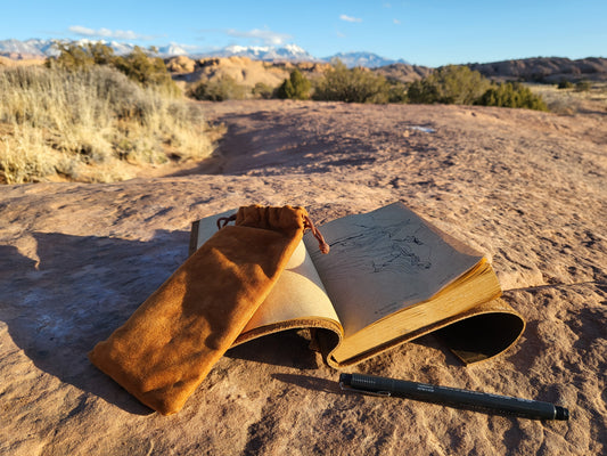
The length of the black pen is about 134 mm.
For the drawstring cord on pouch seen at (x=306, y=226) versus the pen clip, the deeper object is the drawstring cord on pouch.
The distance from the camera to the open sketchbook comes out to 280 mm.
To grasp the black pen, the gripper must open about 11 mm.
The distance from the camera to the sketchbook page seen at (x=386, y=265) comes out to 306 mm.
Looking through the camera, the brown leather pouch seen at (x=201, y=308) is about 258 mm away.
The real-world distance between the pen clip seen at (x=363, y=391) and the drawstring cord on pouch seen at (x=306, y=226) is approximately 113 mm.
